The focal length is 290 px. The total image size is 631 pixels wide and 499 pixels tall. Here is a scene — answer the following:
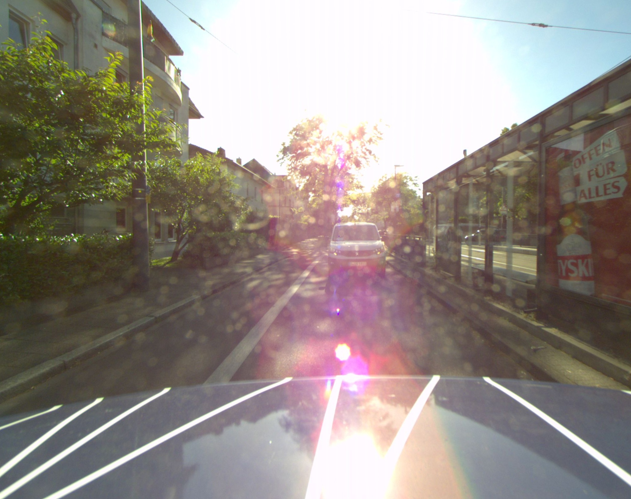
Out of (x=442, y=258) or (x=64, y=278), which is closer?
(x=64, y=278)

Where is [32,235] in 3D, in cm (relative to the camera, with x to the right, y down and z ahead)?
(-669, -36, 746)

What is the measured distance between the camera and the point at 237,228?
22880 millimetres

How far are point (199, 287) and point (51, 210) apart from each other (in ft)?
11.5

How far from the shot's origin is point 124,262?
21.7ft

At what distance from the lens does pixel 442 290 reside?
665 cm

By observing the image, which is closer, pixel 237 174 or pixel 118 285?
pixel 118 285

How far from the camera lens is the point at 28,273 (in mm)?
4711

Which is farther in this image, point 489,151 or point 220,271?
point 220,271

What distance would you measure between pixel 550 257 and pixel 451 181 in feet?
11.7

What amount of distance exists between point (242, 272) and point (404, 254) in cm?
646

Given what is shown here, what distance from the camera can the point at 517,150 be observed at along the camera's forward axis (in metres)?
3.82

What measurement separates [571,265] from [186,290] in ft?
25.7

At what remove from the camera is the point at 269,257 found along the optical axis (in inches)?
634

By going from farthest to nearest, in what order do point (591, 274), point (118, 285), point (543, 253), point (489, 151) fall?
1. point (118, 285)
2. point (489, 151)
3. point (543, 253)
4. point (591, 274)

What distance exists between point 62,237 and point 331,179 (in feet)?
96.7

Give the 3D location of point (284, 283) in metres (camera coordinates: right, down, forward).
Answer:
(-0.91, 1.04, 9.11)

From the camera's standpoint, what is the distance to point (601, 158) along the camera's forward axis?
2520 mm

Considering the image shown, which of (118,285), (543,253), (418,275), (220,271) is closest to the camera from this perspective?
(543,253)

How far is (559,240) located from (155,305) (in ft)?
23.3

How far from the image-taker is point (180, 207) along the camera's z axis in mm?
11132

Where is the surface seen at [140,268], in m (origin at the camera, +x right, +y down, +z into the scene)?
(-3.80, 0.40, 6.72)

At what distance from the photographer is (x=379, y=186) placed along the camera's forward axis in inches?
2098
